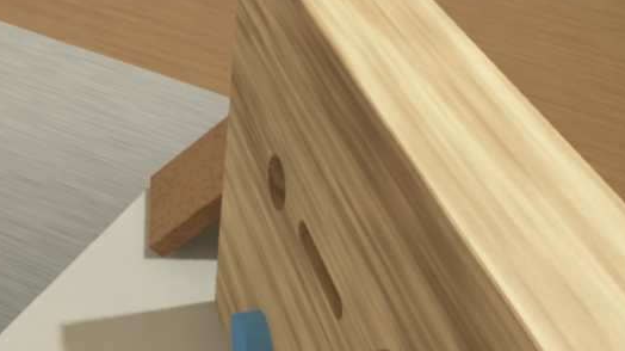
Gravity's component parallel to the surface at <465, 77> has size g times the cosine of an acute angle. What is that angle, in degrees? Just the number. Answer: 90
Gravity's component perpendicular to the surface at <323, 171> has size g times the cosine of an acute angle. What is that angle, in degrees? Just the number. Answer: 90
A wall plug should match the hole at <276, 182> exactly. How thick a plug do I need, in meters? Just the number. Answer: 0.019
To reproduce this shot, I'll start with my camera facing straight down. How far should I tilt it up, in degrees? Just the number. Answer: 54
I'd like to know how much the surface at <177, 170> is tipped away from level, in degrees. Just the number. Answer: 46
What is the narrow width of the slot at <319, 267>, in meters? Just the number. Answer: 0.008
